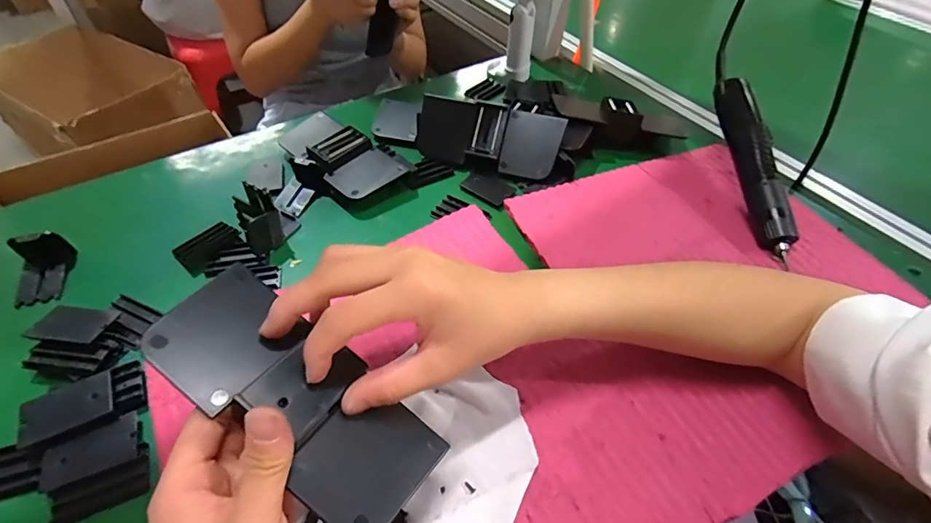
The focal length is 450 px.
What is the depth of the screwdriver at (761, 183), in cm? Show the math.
Edge pixels: (730, 78), (786, 264)
Actual span across the line of sight ≈ 20.3 cm
Span in the image = √((786 - 730)² + (264 - 78)²) = 194 px
Distance = focal length × actual span / span in the image = 450 × 20.3 / 194 = 47.1 cm
